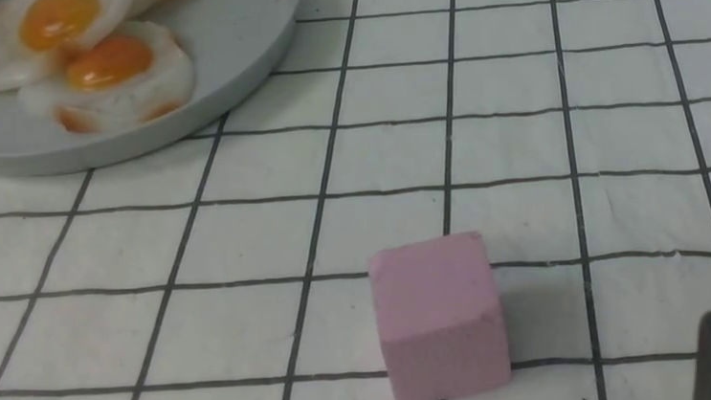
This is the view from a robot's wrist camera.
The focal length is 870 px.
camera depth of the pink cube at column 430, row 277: 0.25 metres
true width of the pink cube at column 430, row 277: 0.03 metres
